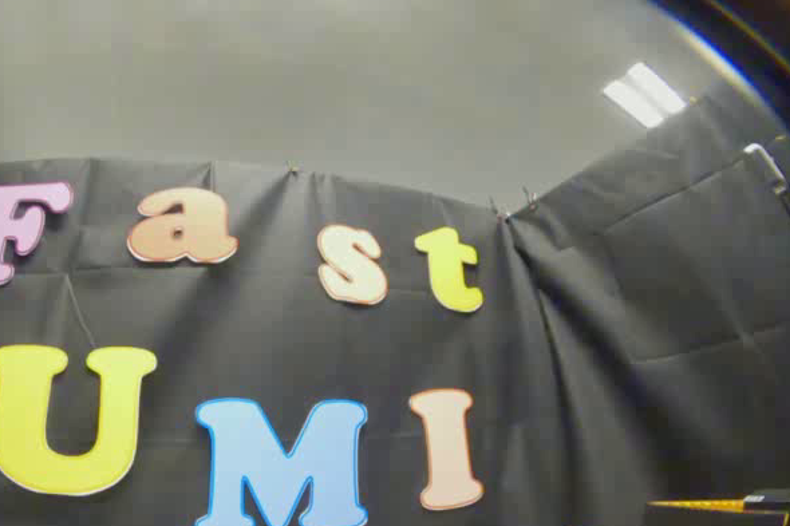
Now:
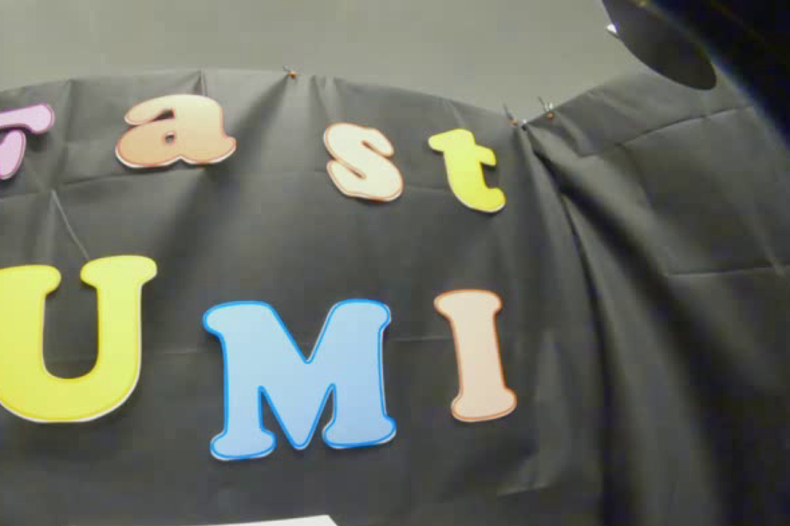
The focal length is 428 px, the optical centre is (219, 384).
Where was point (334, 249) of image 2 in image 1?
[319, 350]
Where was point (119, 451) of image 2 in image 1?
[109, 523]
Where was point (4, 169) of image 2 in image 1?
[22, 245]
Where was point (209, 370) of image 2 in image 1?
[198, 458]
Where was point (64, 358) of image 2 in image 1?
[66, 436]
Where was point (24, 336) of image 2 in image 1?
[29, 412]
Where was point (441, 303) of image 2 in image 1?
[415, 402]
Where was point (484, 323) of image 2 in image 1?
[454, 420]
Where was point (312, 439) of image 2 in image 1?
[289, 525]
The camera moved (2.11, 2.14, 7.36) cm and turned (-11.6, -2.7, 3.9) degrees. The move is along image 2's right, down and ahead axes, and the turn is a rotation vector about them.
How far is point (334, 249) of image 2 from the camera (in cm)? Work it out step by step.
In image 1: (319, 350)
Lens distortion: too large to triangulate
Depth by eye ≈ 78.0 cm
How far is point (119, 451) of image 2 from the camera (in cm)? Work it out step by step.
In image 1: (109, 523)
Lens distortion: too large to triangulate
Depth by eye ≈ 72.9 cm
